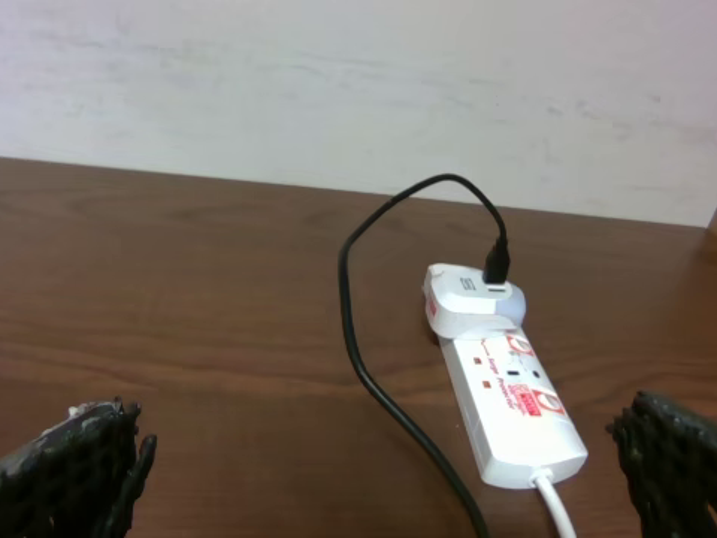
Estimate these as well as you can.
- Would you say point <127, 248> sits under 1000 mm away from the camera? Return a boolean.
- True
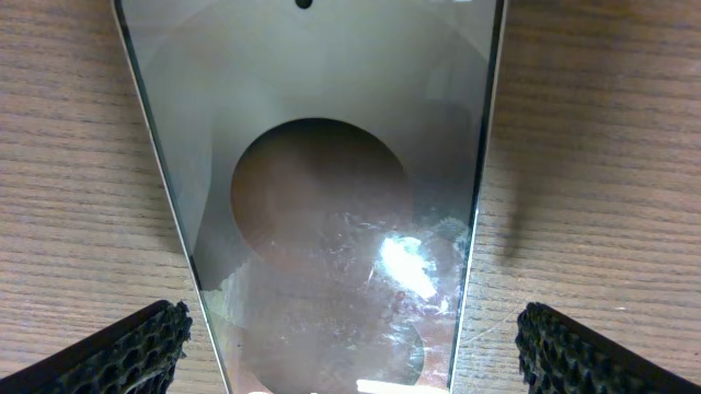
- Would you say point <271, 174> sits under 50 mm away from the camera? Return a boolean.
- False
